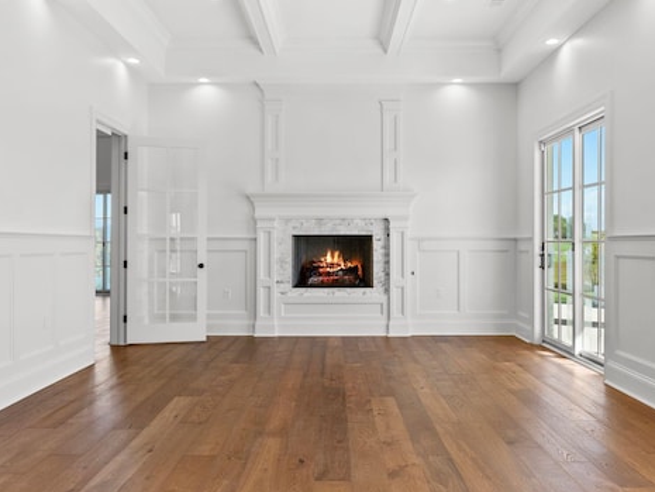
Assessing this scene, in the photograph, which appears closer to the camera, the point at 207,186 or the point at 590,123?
the point at 590,123

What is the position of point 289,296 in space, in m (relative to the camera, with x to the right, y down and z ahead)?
(-0.42, 0.57, 6.19)

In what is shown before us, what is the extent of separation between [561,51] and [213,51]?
11.5 ft

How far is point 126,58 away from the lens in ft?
17.5

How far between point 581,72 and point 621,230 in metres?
1.48

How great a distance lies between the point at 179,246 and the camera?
19.1 feet

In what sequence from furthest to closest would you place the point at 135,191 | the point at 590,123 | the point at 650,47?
the point at 135,191, the point at 590,123, the point at 650,47

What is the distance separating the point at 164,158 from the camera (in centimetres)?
582

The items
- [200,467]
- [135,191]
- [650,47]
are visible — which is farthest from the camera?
[135,191]

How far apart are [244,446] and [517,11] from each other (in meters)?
4.46

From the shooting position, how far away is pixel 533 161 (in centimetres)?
570

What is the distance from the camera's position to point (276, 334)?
614 centimetres

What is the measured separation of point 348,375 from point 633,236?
7.45ft

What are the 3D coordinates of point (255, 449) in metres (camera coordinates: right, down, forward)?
(-0.35, 1.00, 2.74)

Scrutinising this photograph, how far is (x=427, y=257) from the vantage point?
6.24 meters

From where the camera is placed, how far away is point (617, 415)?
328 centimetres

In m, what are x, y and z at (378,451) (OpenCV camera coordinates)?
(0.25, 1.00, 2.69)

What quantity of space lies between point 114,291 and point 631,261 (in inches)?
186

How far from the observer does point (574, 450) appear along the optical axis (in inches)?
107

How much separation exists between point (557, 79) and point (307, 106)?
8.65 feet

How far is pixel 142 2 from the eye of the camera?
16.0 feet

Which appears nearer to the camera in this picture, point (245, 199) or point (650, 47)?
point (650, 47)
